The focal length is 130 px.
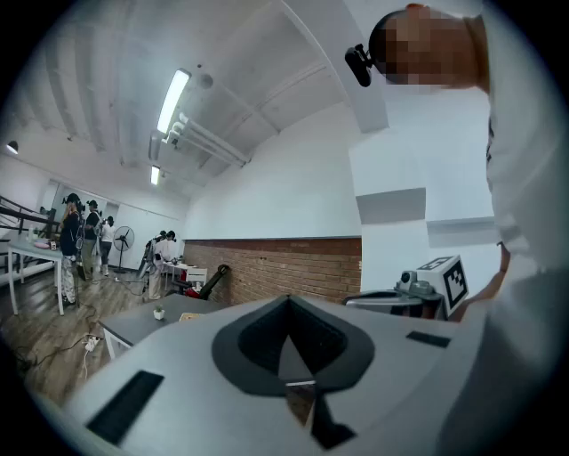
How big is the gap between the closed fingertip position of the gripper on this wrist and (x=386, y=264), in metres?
0.858

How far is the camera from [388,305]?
0.419 ft

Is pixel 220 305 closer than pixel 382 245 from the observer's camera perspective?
No

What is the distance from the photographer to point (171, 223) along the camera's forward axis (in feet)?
13.433

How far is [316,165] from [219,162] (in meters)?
2.471

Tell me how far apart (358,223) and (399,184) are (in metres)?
0.388

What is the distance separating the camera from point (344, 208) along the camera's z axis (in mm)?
1001

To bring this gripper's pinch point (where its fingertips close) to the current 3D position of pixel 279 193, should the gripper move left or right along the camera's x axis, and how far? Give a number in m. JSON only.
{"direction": "left", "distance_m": 0.079}

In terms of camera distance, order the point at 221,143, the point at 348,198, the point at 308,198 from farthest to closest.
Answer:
the point at 221,143
the point at 308,198
the point at 348,198

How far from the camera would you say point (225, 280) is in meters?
2.033

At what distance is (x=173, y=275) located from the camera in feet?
10.866

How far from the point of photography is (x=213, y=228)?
2.435 metres

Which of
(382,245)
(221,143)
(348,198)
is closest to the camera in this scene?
(382,245)

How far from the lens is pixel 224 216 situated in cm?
223.7

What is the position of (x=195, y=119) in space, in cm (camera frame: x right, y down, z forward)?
(-155.6, -186.9, 166.5)

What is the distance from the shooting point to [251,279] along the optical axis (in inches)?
65.49

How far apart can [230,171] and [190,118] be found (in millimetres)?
1354

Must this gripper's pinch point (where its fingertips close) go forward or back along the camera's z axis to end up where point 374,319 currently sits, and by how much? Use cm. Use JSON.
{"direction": "back", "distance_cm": 5.2}

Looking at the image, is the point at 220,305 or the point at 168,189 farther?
the point at 168,189

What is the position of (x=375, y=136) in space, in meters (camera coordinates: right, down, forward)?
(0.632, -0.648, 0.734)

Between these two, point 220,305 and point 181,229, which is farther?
point 181,229

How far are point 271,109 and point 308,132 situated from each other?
66.3 centimetres

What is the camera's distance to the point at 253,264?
169.4cm

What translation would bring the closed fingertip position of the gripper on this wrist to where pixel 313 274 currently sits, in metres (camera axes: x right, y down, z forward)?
(0.243, 0.369, 1.068)

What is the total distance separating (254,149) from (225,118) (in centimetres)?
73.2

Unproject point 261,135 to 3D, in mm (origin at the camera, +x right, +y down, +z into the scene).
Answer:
(-403, -1559, 1979)

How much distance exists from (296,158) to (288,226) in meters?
0.833
